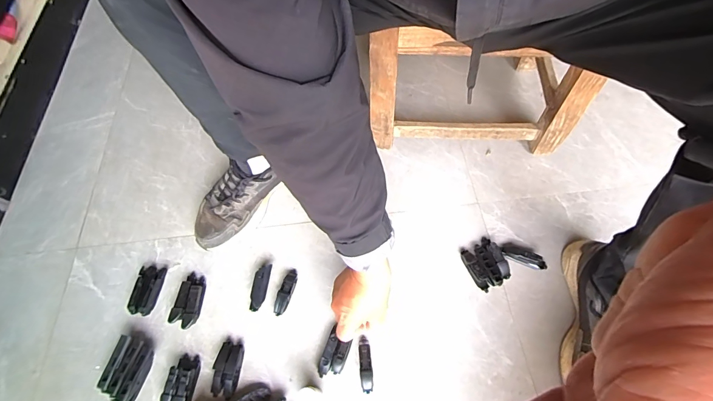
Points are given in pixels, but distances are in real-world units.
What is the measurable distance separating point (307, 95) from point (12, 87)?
36.51 inches

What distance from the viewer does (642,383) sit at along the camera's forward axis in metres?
0.065

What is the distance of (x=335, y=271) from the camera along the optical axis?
2.131 ft

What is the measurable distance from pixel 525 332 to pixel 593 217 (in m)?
0.275

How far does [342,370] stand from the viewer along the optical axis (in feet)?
1.852

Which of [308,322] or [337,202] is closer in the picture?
[337,202]

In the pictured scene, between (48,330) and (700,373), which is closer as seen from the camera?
(700,373)

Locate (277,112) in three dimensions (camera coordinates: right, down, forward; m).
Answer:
(-0.064, -0.071, 0.286)

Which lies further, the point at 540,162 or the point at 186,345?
the point at 540,162

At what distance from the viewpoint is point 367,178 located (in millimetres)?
399

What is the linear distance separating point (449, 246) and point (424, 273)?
7.1 cm

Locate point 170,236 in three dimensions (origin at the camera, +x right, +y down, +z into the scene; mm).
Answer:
(-371, 71, 702)

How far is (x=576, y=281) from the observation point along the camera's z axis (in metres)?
0.590

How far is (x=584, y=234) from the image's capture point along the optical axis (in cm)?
67.1

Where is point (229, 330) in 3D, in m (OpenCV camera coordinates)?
(-0.219, 0.224, 0.607)

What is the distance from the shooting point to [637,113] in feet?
2.660

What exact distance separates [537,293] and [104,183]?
91.1cm

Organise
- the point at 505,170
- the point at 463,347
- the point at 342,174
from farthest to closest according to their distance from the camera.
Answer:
1. the point at 505,170
2. the point at 463,347
3. the point at 342,174

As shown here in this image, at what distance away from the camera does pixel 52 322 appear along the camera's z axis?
0.628 meters

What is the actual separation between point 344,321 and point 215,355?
244mm

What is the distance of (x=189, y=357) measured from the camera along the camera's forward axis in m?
0.588

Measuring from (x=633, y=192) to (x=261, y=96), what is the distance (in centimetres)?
76.9

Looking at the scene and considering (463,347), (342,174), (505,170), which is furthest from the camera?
(505,170)
